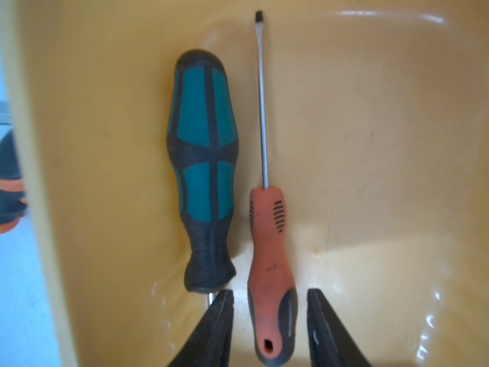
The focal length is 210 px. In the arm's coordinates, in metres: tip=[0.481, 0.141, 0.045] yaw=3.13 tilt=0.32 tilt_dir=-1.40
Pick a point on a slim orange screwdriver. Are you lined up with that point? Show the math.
Slim orange screwdriver: at (270, 283)
Spot straight below the gripper: (271, 301)
Offset right in the picture ≈ 0.000 m
Offset up in the picture ≈ 0.011 m
Picture right, in the arm's axes = (cos(yaw), sin(yaw)) = (cos(3.13), sin(3.13)) = (-1.000, 0.012)
Picture up, in the arm's axes = (-sin(yaw), cos(yaw)) = (-0.012, -1.000)
Move = offset right · picture right + offset up · picture up = 0.000 · (-1.000, 0.012) + 0.011 · (-0.012, -1.000) = (0.000, -0.011) m
Target = tip + move = (0.481, 0.141) + (0.000, -0.011) = (0.481, 0.130) m
Length of the move = √(0.000² + (-0.011)²) = 0.011 m
Lined up (within 0.02 m)? 0.011 < 0.02, so yes
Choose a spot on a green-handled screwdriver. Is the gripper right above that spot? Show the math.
Green-handled screwdriver: at (203, 142)
Spot straight below the gripper: (271, 301)
Offset right in the picture ≈ -0.027 m
Offset up in the picture ≈ 0.068 m
Picture right, in the arm's axes = (cos(yaw), sin(yaw)) = (cos(3.13), sin(3.13)) = (-1.000, 0.012)
Picture up, in the arm's axes = (-sin(yaw), cos(yaw)) = (-0.012, -1.000)
Move = offset right · picture right + offset up · picture up = -0.027 · (-1.000, 0.012) + 0.068 · (-0.012, -1.000) = (0.026, -0.068) m
Target = tip + move = (0.481, 0.141) + (0.026, -0.068) = (0.507, 0.073) m
Length of the move = √(0.026² + (-0.068)²) = 0.073 m
Lined up (within 0.02 m)? 0.073 ≥ 0.02, so no
